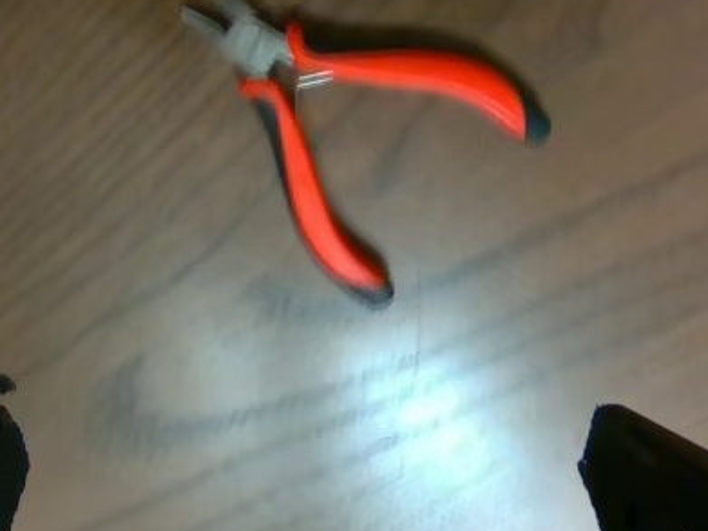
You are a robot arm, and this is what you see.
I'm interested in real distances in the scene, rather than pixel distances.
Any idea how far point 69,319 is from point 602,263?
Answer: 18.1 centimetres
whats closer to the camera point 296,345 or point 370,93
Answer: point 370,93
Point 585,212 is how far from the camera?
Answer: 19.5 centimetres
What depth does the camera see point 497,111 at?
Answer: 17.9 centimetres
